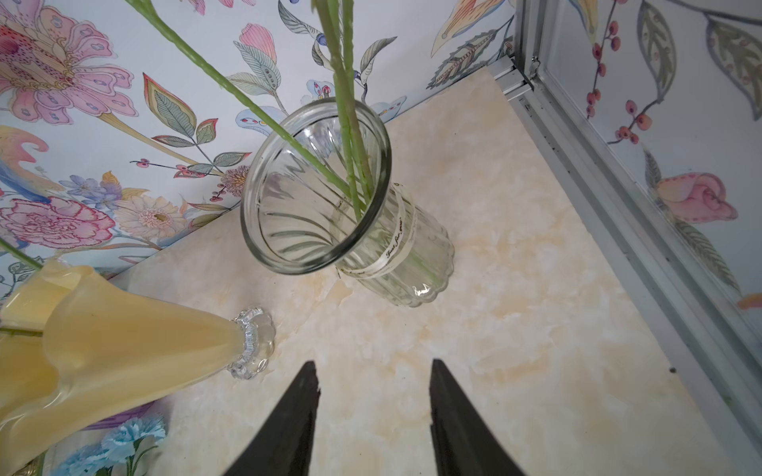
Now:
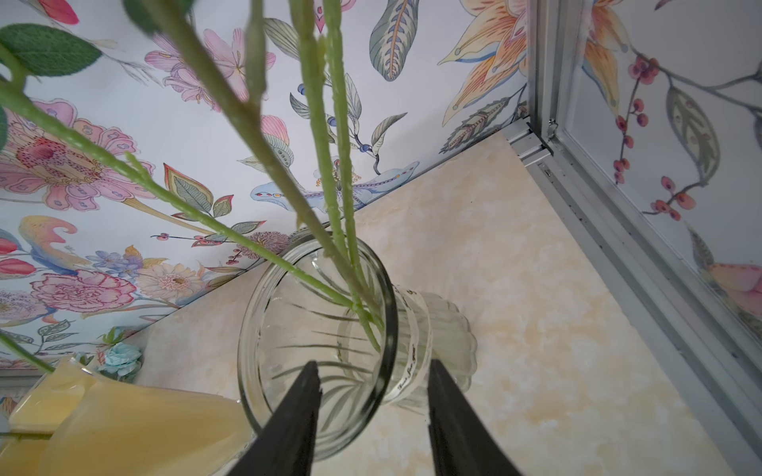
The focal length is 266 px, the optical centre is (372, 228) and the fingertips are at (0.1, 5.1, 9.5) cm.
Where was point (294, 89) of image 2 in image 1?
out of view
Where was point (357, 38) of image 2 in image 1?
out of view
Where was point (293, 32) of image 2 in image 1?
out of view
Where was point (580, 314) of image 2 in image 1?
[546, 226]
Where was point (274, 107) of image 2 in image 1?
[261, 15]
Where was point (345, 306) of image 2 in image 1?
[339, 190]
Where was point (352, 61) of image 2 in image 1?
out of view
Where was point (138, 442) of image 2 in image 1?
[136, 332]
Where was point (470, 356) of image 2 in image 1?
[447, 260]
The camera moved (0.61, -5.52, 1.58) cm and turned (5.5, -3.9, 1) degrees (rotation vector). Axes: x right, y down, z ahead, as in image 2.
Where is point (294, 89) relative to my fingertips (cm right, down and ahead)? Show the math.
Match in image 1: out of view, so can't triangulate
Depth: about 27.1 cm
Right of the camera: about -7.9 cm
Down from the camera: about -13.1 cm
From the fingertips = (right, down, depth) - fingertips = (-7.9, -13.1, 27.1) - (0.1, 5.1, 9.5) = (-8.0, -18.2, 17.6) cm
If I closed now, would that point be between the fingertips? no
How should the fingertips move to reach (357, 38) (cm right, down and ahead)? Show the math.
Match in image 1: out of view, so can't triangulate
Depth: about 24.8 cm
Right of the camera: about -1.3 cm
Down from the camera: about -16.5 cm
From the fingertips = (right, down, depth) - fingertips = (-1.3, -16.5, 24.8) - (0.1, 5.1, 9.5) = (-1.4, -21.6, 15.3) cm
If I closed now, would that point be between the fingertips? no
